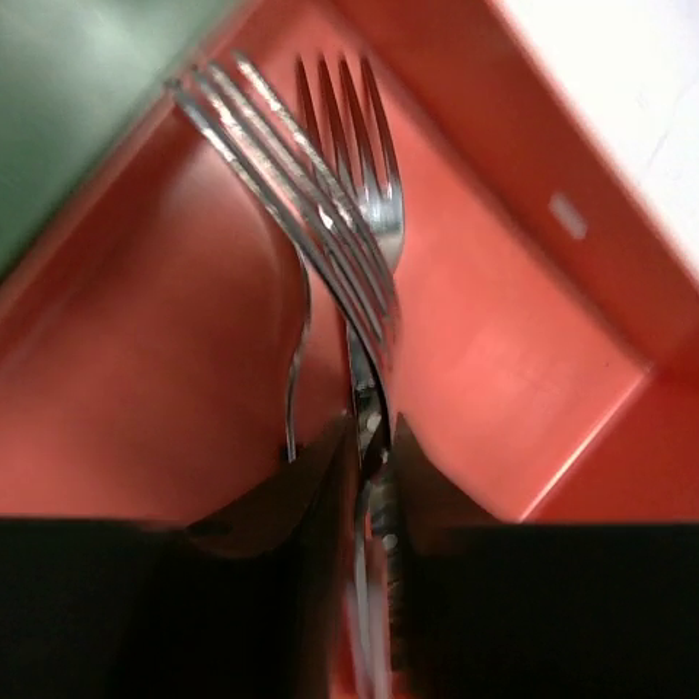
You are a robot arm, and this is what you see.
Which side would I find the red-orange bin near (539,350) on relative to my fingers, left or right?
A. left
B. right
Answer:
B
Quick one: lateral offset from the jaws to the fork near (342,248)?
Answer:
Left: 8 millimeters.
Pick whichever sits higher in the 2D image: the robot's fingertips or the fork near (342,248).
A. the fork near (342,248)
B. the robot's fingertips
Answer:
A
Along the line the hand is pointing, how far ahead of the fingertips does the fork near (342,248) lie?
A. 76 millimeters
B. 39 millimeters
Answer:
B
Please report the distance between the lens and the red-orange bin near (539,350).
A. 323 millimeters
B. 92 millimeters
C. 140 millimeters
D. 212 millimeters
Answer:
D
